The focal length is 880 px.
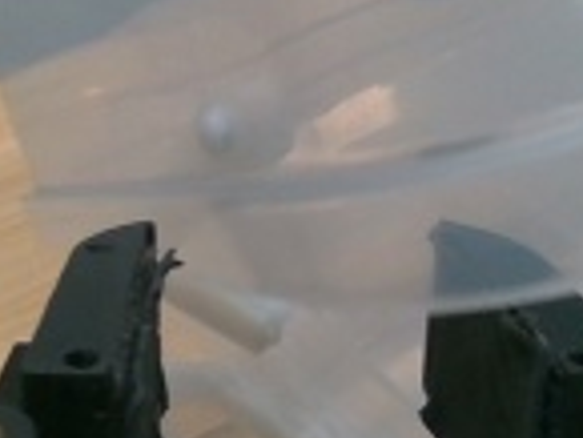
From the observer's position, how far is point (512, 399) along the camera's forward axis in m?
0.084

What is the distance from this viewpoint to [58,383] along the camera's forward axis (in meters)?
0.072

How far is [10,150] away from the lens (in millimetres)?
428

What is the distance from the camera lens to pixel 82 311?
3.29 inches

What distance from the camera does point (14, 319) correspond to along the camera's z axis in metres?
0.340

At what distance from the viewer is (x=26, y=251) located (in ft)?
1.215
